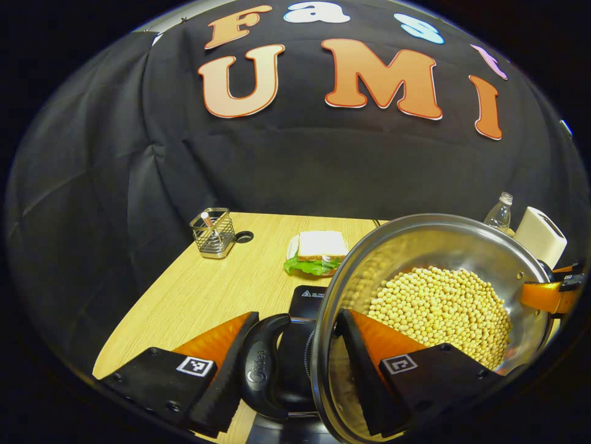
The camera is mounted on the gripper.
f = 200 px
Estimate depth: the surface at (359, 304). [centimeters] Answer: 16 cm.
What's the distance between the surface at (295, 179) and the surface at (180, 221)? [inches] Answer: 19 in.
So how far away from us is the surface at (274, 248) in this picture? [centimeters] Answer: 48 cm.
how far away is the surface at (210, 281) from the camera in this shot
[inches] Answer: 15 in.
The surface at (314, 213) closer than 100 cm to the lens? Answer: Yes.
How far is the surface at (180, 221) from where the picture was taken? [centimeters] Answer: 67 cm.
